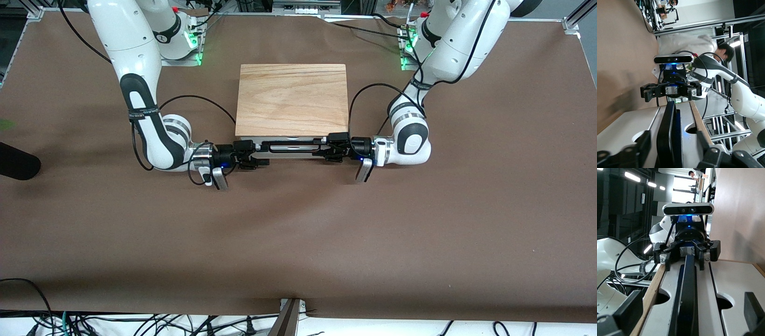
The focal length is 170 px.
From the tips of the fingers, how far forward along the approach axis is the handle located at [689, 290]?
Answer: 1.1 centimetres.
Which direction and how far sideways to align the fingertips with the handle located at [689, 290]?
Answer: Left 0.6 centimetres.
